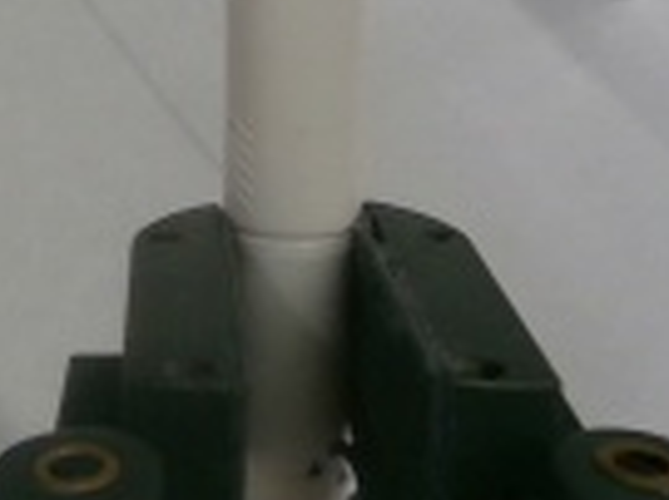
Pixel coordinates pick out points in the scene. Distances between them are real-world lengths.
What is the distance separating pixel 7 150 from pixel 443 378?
154 millimetres

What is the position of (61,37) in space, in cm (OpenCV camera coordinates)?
(-5.8, -4.5, 22.3)

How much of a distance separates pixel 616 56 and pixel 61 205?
0.431ft

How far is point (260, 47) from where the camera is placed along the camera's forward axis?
89mm

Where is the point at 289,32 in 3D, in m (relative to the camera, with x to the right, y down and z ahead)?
(-0.004, -0.018, 0.088)

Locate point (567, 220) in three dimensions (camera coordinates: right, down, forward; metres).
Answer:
(0.047, -0.006, 0.232)

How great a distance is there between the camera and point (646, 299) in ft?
0.746

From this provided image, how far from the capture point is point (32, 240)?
0.201m

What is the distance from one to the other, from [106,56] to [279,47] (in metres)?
0.144

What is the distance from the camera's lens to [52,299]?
7.76 inches

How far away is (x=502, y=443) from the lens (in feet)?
0.248

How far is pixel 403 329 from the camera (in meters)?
0.084

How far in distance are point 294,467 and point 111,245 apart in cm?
11.4

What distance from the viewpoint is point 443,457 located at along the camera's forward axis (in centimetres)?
7.6

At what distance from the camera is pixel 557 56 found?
0.251 metres

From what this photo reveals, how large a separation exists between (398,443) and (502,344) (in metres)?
0.011

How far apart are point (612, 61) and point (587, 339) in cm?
7.1

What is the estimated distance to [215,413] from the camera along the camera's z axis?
0.074 meters
